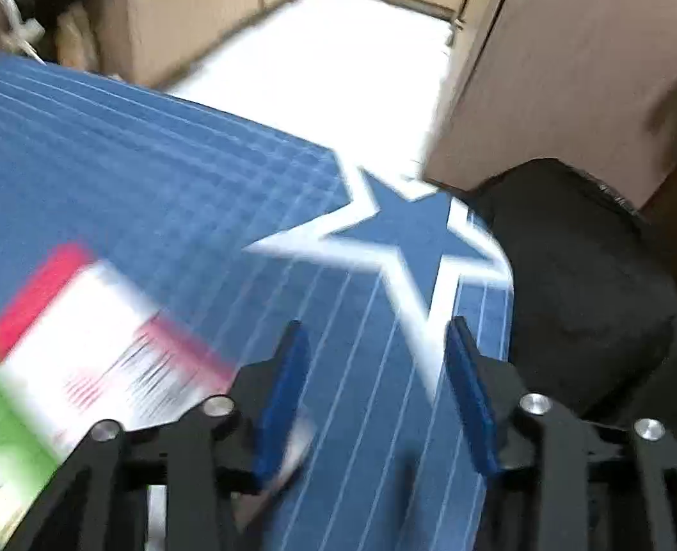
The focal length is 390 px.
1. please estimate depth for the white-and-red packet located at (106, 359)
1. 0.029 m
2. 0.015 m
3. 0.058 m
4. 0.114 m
4
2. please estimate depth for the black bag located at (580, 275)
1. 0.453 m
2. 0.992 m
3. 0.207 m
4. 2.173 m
1
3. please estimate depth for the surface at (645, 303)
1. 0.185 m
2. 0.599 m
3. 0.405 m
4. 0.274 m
3
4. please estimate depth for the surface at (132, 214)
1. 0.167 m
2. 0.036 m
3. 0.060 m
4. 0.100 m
1
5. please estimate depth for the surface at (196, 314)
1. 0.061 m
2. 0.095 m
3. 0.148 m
3
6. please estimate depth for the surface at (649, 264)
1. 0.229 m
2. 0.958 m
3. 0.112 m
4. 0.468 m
4
